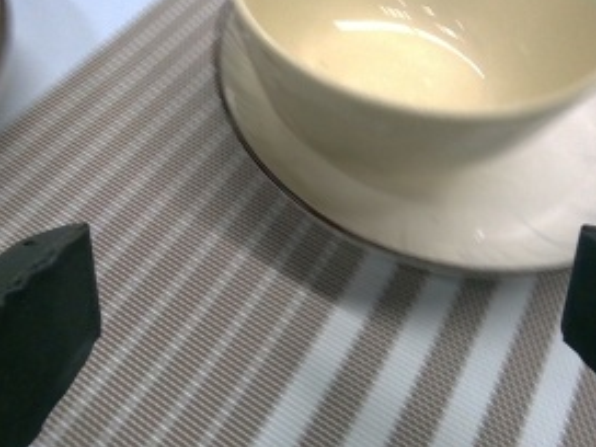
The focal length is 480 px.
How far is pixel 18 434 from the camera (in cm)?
6.4

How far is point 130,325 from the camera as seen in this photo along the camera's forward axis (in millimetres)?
156

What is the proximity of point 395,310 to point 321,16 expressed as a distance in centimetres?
12.0

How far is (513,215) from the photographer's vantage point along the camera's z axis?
0.175 metres

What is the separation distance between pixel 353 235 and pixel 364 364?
0.146ft

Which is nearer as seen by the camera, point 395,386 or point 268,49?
point 268,49

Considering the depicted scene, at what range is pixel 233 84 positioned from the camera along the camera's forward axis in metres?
0.172

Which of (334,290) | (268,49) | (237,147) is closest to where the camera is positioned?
(268,49)

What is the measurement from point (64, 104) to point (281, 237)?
0.367ft

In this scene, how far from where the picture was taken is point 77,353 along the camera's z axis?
7.7 centimetres

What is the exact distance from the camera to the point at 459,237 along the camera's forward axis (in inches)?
6.60

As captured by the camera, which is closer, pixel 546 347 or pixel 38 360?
pixel 38 360

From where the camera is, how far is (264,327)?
15.9 centimetres

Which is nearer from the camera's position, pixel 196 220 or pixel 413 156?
pixel 413 156

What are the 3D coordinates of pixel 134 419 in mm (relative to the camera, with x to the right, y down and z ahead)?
(-49, 59, 143)

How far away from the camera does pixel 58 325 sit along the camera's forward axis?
0.071 meters

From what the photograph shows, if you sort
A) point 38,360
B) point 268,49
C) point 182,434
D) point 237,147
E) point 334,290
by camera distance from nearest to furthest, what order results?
1. point 38,360
2. point 268,49
3. point 182,434
4. point 334,290
5. point 237,147

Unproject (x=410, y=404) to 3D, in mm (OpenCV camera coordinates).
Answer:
(35, 56, 150)

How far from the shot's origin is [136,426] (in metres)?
0.142

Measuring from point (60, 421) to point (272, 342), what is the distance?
0.224ft

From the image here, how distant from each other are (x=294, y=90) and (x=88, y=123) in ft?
0.361

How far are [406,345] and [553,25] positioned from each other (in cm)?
12.1

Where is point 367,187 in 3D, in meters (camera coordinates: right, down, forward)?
(0.026, -0.014, 0.178)
